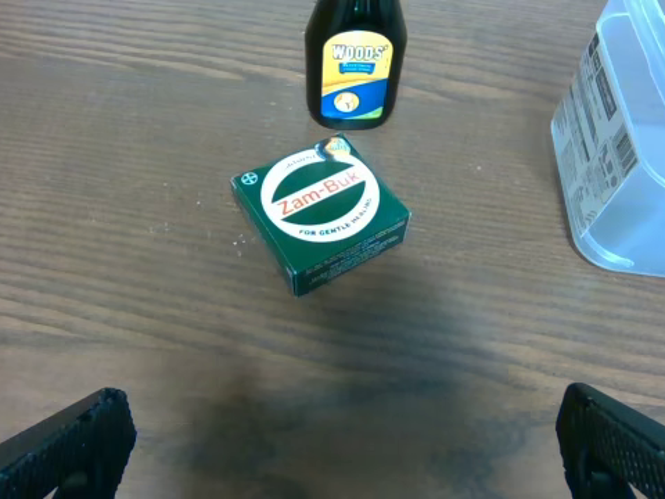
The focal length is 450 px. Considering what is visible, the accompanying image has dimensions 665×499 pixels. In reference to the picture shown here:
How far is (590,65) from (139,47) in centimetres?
28.0

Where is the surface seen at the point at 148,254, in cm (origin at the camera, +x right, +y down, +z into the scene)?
(-9.2, 0.2, 22.5)

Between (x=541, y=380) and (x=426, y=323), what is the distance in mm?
55

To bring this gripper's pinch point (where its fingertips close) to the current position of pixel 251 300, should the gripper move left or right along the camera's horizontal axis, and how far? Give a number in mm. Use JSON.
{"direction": "left", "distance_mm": 38}

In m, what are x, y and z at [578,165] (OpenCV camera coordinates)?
(0.127, -0.043, 0.230)

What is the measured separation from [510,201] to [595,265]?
0.176 feet

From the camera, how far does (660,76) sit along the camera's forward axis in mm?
184

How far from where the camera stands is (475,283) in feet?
0.725

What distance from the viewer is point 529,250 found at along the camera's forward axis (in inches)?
9.14

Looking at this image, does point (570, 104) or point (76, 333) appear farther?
point (570, 104)

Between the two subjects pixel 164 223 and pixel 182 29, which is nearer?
pixel 164 223

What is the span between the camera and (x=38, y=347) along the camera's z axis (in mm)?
199

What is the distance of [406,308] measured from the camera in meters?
0.213

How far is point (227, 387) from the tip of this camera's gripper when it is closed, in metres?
0.109

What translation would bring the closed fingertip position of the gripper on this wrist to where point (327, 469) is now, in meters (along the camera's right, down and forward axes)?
(-0.001, 0.053, 0.082)

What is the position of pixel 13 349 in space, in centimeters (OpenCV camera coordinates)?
(-14.2, 4.5, 19.8)

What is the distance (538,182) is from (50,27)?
347 mm

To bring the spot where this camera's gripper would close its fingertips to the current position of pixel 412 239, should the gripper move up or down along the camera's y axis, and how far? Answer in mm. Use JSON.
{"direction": "up", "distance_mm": 39}

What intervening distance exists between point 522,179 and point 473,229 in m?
0.050

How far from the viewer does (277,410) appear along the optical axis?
188 millimetres

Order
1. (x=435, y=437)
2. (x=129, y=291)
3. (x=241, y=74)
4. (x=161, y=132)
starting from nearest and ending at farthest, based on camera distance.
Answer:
(x=435, y=437) → (x=129, y=291) → (x=161, y=132) → (x=241, y=74)

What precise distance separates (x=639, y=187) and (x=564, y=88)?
0.144 m

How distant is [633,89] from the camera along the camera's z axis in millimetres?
194

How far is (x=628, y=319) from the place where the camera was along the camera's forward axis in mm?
213

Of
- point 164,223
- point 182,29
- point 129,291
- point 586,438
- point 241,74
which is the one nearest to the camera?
point 586,438

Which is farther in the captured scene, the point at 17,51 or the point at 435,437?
the point at 17,51

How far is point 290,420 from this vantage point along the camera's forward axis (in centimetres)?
18.6
